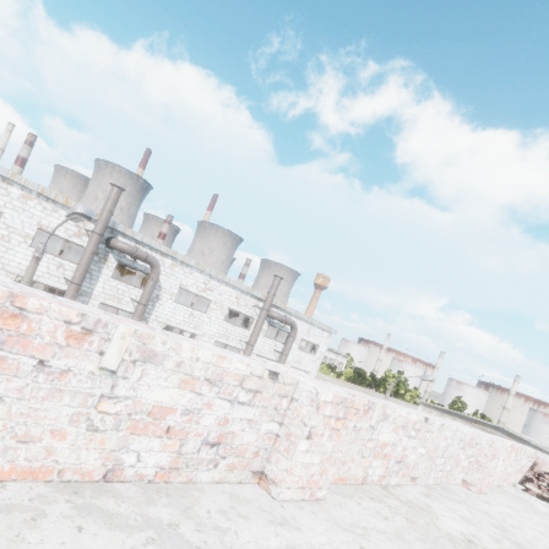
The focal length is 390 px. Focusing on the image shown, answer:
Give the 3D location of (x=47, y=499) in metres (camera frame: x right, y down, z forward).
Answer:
(-0.99, 0.98, 1.56)

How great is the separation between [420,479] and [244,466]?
10.4 ft

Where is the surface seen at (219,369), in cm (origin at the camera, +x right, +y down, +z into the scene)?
(-33, 57, 229)

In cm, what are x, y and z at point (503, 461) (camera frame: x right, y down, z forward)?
(394, 331, 727)

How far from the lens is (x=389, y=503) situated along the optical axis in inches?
143

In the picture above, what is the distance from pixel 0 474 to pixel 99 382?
0.54 m

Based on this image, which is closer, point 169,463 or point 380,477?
point 169,463

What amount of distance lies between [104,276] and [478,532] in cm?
2068

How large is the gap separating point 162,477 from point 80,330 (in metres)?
1.05

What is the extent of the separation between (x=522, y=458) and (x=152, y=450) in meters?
8.75

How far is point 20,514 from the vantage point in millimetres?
1406

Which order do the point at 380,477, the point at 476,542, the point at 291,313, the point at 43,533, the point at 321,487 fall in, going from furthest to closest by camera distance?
1. the point at 291,313
2. the point at 380,477
3. the point at 476,542
4. the point at 321,487
5. the point at 43,533

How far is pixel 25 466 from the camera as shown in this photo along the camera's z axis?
1587mm

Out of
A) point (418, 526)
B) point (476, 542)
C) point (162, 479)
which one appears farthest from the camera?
point (476, 542)

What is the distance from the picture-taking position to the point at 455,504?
184 inches

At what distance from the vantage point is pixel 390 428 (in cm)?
399

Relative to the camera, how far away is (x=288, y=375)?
2741mm

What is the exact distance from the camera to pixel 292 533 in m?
2.25

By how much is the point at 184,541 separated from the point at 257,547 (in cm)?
43

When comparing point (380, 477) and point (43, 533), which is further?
point (380, 477)

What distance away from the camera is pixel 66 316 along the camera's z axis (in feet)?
5.29

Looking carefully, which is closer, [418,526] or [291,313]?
[418,526]

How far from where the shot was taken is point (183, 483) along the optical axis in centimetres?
225
